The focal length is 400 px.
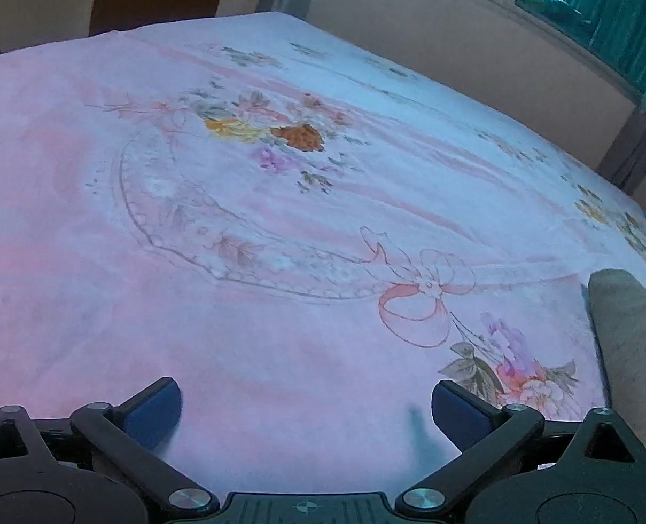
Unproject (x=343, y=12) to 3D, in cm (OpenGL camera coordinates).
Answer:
(9.5, 104.8, -143.8)

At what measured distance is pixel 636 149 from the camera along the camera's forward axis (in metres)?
1.310

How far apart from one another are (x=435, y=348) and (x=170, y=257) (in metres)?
0.147

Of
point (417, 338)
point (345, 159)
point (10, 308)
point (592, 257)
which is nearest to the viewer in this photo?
point (10, 308)

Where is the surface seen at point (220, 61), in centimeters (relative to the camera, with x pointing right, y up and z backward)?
(-14.3, 29.2, -51.4)

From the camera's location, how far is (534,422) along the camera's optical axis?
8.3 cm

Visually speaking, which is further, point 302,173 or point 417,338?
point 302,173

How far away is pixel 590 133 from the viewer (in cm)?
144.2

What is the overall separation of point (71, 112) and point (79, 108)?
10 millimetres

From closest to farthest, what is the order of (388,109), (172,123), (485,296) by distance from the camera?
(485,296), (172,123), (388,109)

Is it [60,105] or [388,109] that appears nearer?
[60,105]

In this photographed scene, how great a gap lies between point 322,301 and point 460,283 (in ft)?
0.365

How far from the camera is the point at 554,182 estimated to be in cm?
65.0

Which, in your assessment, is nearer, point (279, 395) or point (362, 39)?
point (279, 395)

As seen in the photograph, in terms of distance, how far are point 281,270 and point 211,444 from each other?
0.107 metres

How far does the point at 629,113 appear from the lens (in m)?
1.333

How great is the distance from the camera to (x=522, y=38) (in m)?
1.329

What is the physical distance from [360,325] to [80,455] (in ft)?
0.488

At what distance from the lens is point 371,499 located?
0.061 meters

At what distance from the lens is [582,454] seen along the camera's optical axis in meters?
0.064

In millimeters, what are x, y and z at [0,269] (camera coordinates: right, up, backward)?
(-157, -1, -150)

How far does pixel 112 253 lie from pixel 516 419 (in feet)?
0.621

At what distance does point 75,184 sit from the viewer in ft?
0.708
